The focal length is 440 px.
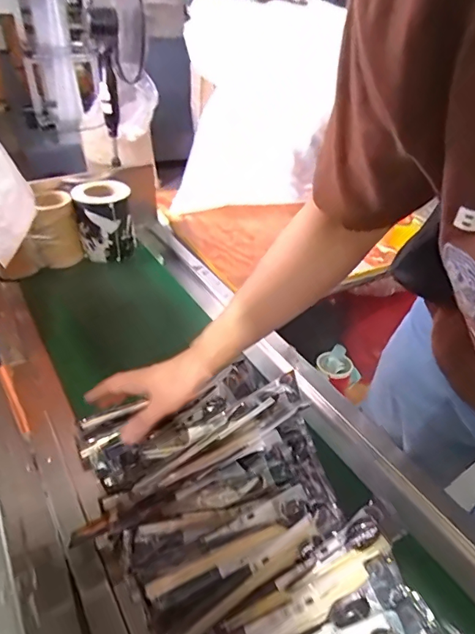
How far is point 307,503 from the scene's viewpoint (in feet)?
1.60

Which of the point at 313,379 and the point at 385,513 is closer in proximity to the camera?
the point at 385,513

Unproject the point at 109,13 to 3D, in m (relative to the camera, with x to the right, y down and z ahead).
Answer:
(-0.533, -1.248, 1.937)

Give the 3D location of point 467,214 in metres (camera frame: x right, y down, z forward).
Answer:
(0.133, -0.058, 0.265)

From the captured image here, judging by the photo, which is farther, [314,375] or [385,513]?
[314,375]

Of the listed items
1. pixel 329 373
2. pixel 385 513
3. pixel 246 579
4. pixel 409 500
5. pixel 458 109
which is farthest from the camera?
pixel 329 373

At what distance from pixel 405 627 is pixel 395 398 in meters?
0.29

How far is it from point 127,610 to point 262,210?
0.97m

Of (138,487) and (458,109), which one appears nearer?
(458,109)

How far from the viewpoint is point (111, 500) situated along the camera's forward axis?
50.3cm

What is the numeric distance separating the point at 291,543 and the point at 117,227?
0.75m

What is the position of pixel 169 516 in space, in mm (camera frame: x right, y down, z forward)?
(-78, 227, 486)

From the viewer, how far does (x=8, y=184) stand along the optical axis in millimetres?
515

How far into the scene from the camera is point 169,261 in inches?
41.61

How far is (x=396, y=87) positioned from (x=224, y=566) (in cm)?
44.6

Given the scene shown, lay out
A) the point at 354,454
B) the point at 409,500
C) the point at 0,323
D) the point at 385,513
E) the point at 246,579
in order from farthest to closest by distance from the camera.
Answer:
the point at 0,323
the point at 354,454
the point at 409,500
the point at 385,513
the point at 246,579

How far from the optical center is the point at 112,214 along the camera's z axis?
0.97 m

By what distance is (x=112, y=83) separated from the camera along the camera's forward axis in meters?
2.14

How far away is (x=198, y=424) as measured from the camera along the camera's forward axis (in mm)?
563

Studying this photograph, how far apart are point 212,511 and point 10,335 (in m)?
0.49

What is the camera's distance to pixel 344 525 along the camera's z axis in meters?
0.48

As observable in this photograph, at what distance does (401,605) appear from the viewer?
43.1cm

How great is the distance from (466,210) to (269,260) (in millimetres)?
230
